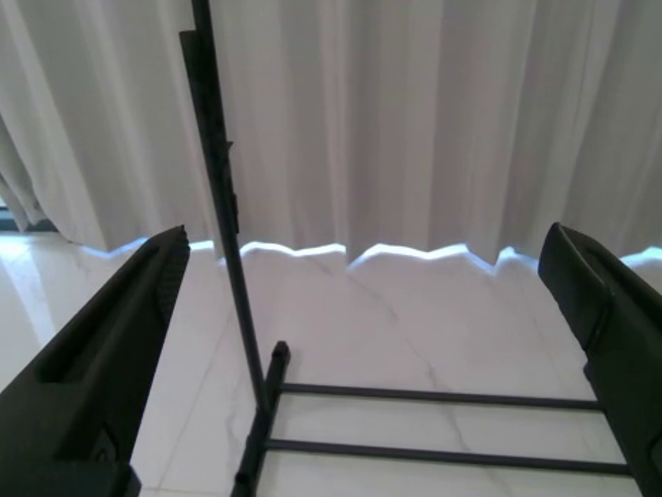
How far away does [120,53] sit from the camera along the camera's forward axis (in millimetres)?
1216

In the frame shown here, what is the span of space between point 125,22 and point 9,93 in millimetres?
448

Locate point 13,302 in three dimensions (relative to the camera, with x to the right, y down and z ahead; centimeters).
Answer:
(-91.1, 15.6, 131.2)

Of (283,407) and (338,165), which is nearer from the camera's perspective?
(283,407)

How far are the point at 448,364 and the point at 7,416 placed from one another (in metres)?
1.057

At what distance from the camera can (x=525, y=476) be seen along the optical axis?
33.26 inches

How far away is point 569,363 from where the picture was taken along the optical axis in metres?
1.071

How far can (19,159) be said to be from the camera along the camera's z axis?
4.769 ft

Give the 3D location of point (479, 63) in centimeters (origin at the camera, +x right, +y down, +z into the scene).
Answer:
(37.4, -46.2, 116.0)

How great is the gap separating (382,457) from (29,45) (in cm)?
133.2

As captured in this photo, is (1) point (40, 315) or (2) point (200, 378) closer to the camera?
(2) point (200, 378)

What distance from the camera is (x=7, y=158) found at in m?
1.444

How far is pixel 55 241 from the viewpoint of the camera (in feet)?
5.208

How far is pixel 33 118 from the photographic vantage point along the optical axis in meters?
1.357

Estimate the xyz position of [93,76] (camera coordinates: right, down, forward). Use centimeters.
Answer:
(-65.8, -47.8, 127.8)

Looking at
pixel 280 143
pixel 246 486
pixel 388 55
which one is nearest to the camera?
pixel 246 486

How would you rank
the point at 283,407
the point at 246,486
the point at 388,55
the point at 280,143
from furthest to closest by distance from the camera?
1. the point at 280,143
2. the point at 388,55
3. the point at 283,407
4. the point at 246,486

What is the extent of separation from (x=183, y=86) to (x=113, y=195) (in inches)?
18.06

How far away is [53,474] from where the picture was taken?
0.339 ft

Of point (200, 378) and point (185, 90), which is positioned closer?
point (200, 378)

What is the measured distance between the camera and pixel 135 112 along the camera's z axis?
1.301 m

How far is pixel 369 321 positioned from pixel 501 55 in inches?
29.16

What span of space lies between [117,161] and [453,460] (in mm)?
1232
